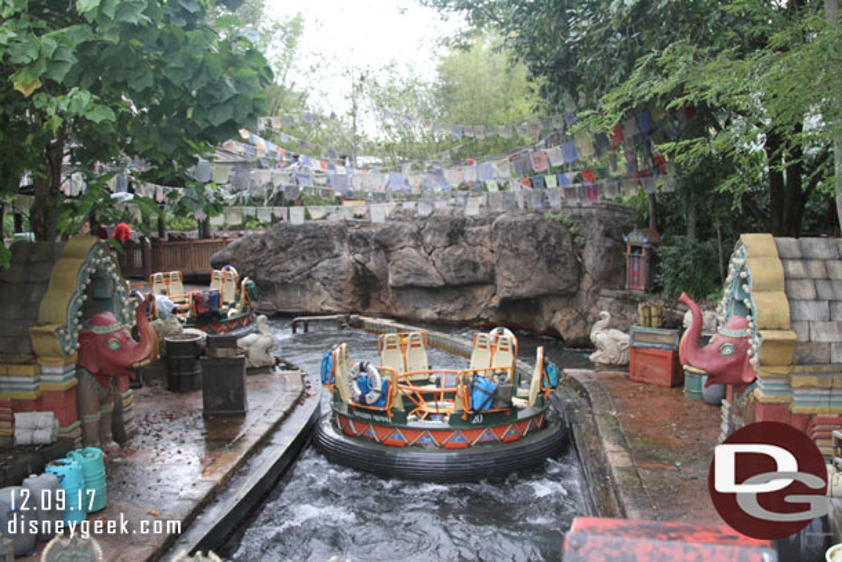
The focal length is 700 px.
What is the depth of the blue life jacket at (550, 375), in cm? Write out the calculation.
Edges: (547, 362), (554, 388)
True span ≈ 38.0 cm
Span in the image = √((554 - 547)² + (388 - 362)²) = 27 px
Depth = focal length · true span / span in the image = 700 · 38.0 / 27 = 985.2 cm
